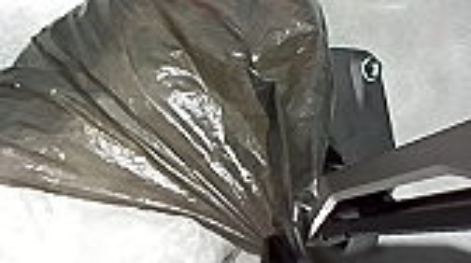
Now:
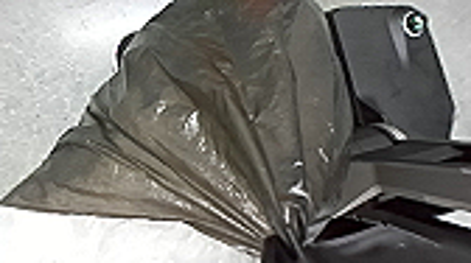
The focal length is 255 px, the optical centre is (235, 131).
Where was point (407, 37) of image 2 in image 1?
[364, 81]
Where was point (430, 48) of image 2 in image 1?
[380, 94]
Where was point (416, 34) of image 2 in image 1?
[371, 79]
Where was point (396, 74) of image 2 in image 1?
[353, 114]
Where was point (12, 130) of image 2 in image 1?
out of view
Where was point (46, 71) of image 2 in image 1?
out of view
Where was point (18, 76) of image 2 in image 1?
out of view
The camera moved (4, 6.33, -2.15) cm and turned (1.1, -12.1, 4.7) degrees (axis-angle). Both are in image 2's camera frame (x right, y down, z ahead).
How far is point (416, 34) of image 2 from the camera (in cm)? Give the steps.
In image 1: (371, 79)
Lens distortion: small
Corrected for the turn = (371, 79) rotated by (-1.1, 12.1, -4.7) degrees = (444, 62)
Parallax in x = 444 - 416 = 28 px
Pixels from centre = 444 - 235 = 209 px
Depth = (focal length · move right - pixels from centre · move ahead) / parallax = (255 · 4 - 209 · (-2.15)) / 28 = (1020 - (-449.35)) / 28 = 1469.35 / 28 = 52.5 cm
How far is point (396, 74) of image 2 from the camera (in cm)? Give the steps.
In image 1: (353, 114)
Lens distortion: small
Corrected for the turn = (353, 114) rotated by (-1.1, 12.1, -4.7) degrees = (424, 104)
Parallax in y = 104 - 74 = 30 px
Pixels from centre = 104 - 131 = -27 px
Depth = (focal length · move down - pixels from centre · move ahead) / parallax = (255 · 6.33 - (-27) · (-2.15)) / 30 = (1614.15 - 58.05) / 30 = 1556.1 / 30 = 51.9 cm
